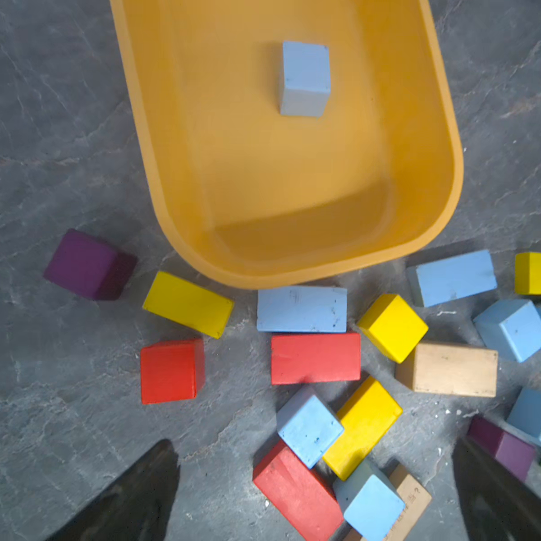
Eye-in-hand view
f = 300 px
Input: Is the blue block seen at (459, 277) neither right of the centre nor in the exact middle of the photo? Answer in JSON.
Output: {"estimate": "no"}
Input: Which way should the blue block seen at (459, 277) slide to get farther from the centre of the photo, left or right? Answer in JSON.
Output: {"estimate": "right"}
